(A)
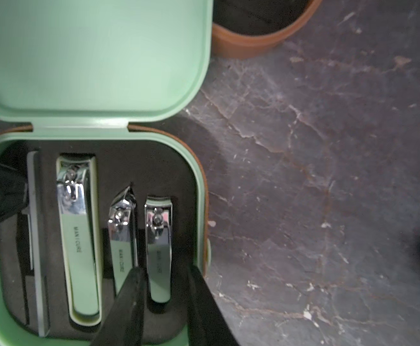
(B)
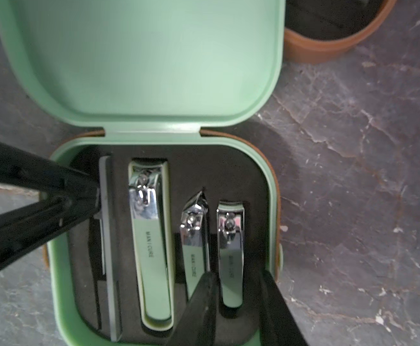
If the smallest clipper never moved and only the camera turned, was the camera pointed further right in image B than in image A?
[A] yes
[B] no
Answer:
B
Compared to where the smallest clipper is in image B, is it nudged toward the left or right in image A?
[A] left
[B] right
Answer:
A
